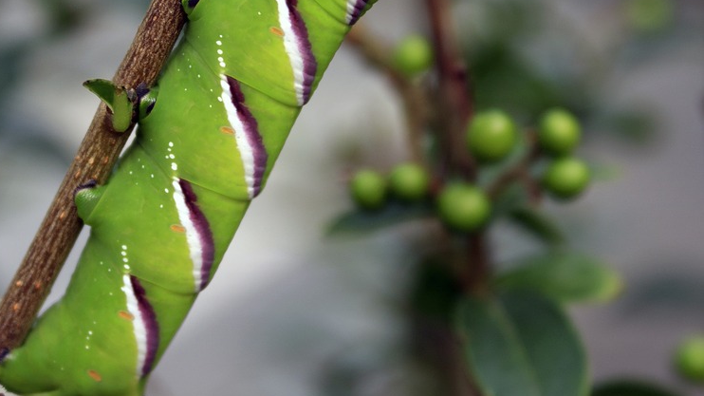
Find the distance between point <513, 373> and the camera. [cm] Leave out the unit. 16.9
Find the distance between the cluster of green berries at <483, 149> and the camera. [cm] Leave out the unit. 17.7
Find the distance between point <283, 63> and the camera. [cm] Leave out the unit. 15.7
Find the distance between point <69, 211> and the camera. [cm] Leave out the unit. 14.3
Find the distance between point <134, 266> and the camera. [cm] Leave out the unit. 15.8
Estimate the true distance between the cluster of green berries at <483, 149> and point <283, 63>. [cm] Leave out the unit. 3.2
